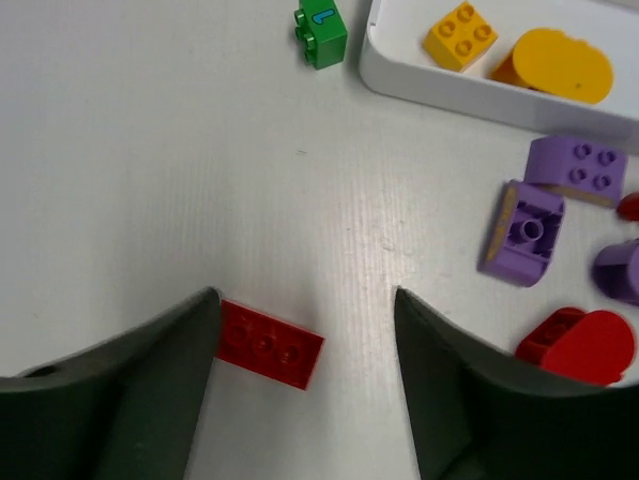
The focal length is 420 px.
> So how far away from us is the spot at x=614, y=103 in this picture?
28.3cm
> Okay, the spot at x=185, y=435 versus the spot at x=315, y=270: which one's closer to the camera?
the spot at x=185, y=435
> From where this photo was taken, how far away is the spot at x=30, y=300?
25.6cm
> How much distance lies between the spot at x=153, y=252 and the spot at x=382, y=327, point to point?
15.1cm
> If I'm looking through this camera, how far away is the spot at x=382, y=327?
26.2cm
